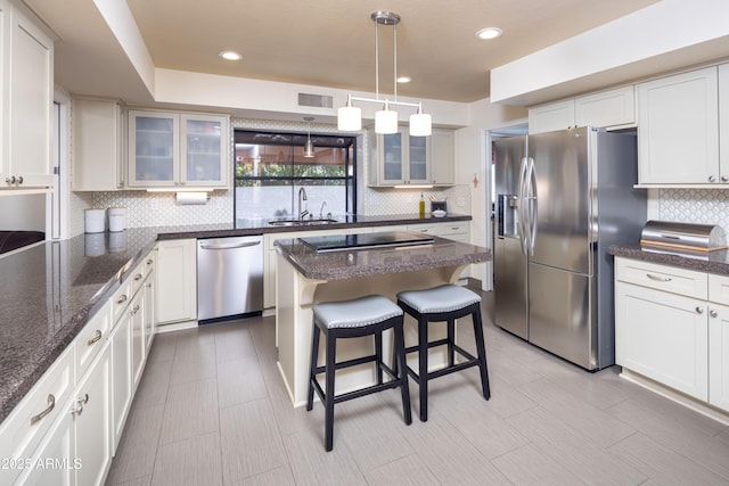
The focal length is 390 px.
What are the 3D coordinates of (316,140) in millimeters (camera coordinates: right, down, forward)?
(-601, -1272, 4805)

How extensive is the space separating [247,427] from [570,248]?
97.2 inches

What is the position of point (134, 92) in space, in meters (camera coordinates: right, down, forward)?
(-1.86, -1.22, 3.14)

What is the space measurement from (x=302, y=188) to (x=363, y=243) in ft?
8.16

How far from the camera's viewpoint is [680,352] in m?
2.33

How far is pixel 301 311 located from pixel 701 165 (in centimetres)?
265

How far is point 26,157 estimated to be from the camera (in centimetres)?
174

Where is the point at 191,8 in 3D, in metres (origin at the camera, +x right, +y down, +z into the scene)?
(-1.08, -1.47, 2.43)

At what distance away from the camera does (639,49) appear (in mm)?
2426

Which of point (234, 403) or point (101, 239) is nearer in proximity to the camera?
point (234, 403)

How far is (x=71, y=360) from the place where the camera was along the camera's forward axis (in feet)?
4.11

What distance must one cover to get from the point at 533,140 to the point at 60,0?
300 centimetres

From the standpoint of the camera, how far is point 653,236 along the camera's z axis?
2586 mm

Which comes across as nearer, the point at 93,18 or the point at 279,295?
the point at 93,18

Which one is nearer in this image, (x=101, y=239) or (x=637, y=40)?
(x=637, y=40)

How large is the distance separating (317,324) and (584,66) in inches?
102

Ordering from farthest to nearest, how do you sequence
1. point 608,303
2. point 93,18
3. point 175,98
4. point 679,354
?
point 175,98, point 608,303, point 679,354, point 93,18

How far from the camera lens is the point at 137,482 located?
1.74 m

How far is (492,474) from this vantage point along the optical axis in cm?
179

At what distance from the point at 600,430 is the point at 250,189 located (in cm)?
395

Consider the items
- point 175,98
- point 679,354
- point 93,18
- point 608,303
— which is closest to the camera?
point 93,18

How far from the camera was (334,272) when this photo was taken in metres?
1.87

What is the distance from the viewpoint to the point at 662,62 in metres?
2.44
